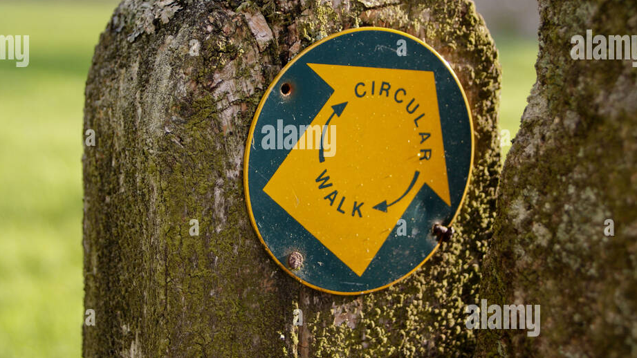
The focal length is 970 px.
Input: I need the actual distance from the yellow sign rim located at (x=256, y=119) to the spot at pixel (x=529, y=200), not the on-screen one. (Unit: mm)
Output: approximately 79mm
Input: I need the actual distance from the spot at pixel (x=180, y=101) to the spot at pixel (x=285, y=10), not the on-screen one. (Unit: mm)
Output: approximately 41mm
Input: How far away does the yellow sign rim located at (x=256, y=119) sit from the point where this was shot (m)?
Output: approximately 0.27m
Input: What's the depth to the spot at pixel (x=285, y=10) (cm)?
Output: approximately 28cm
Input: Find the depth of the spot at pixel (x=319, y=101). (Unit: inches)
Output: approximately 11in
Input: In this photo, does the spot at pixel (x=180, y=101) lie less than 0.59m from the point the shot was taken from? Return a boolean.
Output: true
